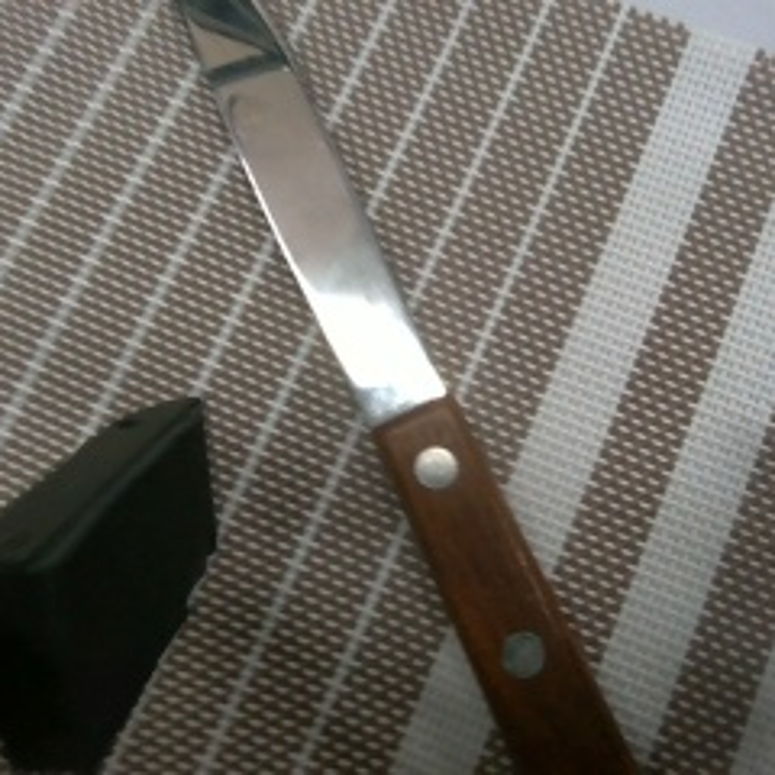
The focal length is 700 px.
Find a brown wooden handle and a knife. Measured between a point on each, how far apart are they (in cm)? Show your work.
Brown wooden handle: at (550, 708), depth ~ 9.6 cm
Knife: at (521, 647), depth ~ 9.7 cm
Difference in the image plane ~ 0.9 cm
Depth difference = 9.7 - 9.6 = 0.1 cm
Straight-line distance = sqrt(difference in the image plane**2 + depth difference**2) = sqrt(0.9**2 + 0.1**2) = 0.9 cm
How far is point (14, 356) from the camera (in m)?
0.110
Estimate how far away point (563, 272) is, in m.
0.112
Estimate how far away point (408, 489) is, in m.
0.099
